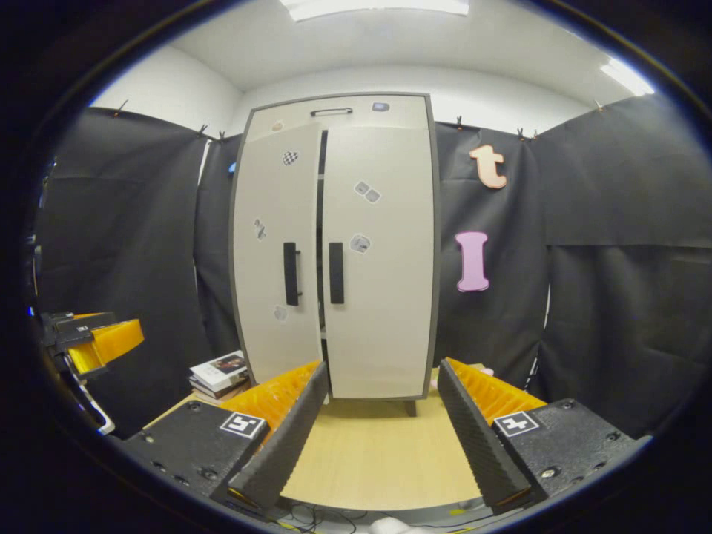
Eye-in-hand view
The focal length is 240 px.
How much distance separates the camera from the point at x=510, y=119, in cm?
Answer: The depth is 99.5 centimetres.
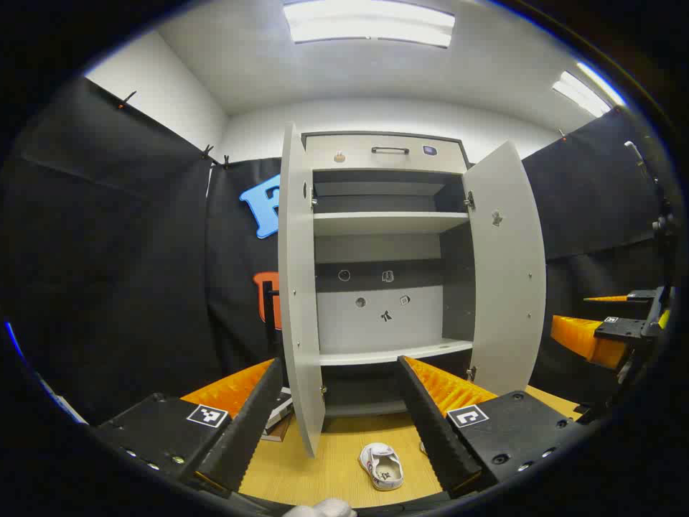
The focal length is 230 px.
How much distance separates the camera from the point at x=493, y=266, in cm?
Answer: The depth is 49.1 centimetres.
